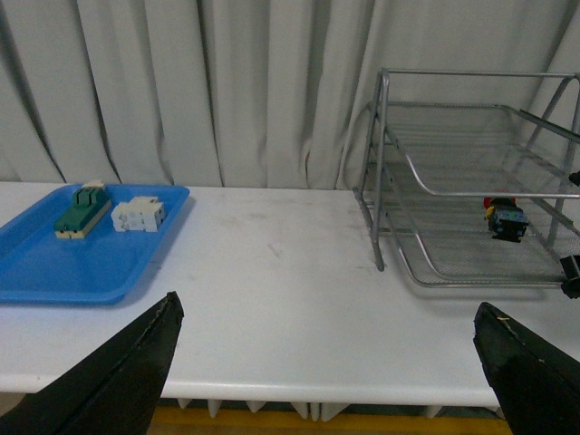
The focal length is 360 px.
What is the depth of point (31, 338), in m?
0.420
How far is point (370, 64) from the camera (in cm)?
60.7
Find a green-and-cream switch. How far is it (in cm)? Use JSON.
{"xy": [82, 211], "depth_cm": 60.7}
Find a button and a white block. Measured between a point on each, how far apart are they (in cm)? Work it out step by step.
Button: pixel (505, 218), depth ≈ 43.7 cm
White block: pixel (139, 215), depth ≈ 59.2 cm
Offset across the image ≈ 50.9 cm
Depth offset = 59.2 - 43.7 = 15.5 cm
Straight-line distance = √(offset across the image² + depth offset²) = √(50.9² + 15.5²) = 53.2 cm
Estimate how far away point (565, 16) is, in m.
0.567
